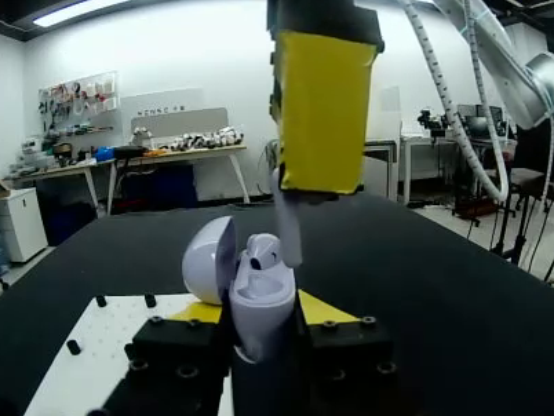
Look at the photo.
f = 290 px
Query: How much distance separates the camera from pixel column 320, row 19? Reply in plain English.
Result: It's 6 centimetres away.
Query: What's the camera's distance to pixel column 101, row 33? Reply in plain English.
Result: Roughly 247 centimetres.
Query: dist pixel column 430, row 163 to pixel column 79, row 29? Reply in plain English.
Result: Estimated: 471 centimetres.
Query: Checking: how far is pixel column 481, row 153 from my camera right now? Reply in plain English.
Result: Around 270 centimetres.
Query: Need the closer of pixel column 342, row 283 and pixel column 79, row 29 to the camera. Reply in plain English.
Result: Pixel column 342, row 283, by the look of it.
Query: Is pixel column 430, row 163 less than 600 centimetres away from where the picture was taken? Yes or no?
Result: Yes.
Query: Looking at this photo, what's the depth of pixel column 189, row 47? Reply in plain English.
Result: I'd say 268 centimetres.
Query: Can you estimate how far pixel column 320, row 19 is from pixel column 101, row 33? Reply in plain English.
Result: Looks like 371 centimetres.
